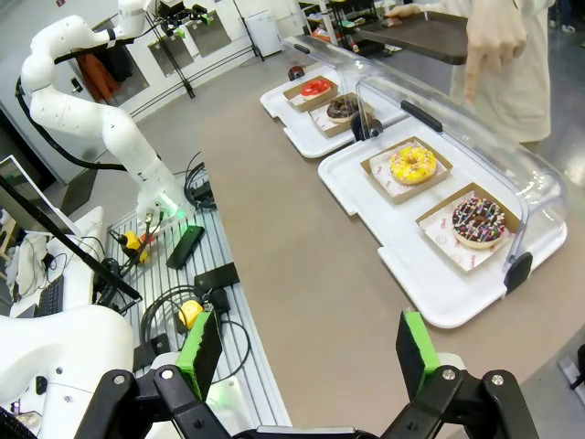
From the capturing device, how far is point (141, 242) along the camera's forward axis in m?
0.98

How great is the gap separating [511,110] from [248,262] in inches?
29.51

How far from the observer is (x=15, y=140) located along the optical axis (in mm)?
3430

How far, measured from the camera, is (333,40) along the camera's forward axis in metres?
2.92

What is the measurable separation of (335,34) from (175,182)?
265.6 cm

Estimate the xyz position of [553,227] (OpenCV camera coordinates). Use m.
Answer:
(0.443, 0.000, 0.439)

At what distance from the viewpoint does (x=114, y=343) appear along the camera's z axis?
347 millimetres

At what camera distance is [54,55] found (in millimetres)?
688

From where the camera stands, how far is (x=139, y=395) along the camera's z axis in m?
0.09

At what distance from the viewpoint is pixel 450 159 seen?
627mm

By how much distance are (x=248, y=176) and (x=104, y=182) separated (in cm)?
310.3

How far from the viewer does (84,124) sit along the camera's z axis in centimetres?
79.0

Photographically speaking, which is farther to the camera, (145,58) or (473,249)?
(145,58)

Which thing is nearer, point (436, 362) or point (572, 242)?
point (436, 362)

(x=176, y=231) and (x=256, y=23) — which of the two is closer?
(x=176, y=231)

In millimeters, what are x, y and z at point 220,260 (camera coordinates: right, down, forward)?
(-197, 90, 888)

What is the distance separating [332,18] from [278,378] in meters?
3.23

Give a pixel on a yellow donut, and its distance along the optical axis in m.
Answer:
(413,164), 0.641 m
